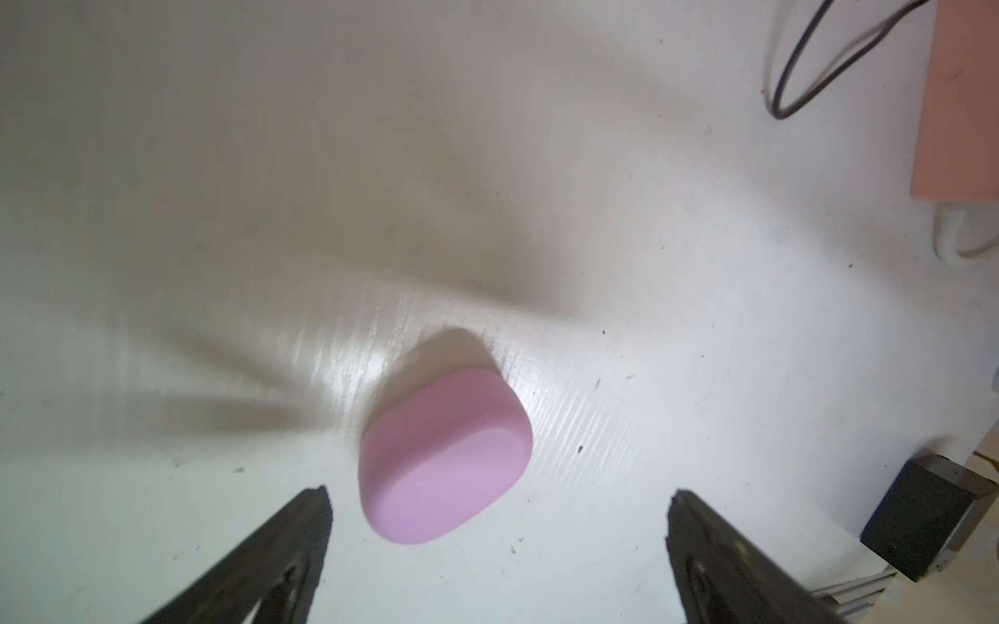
Straight-line range from the fingertips to the pink case at pixel x=445, y=449: 2.2 centimeters.
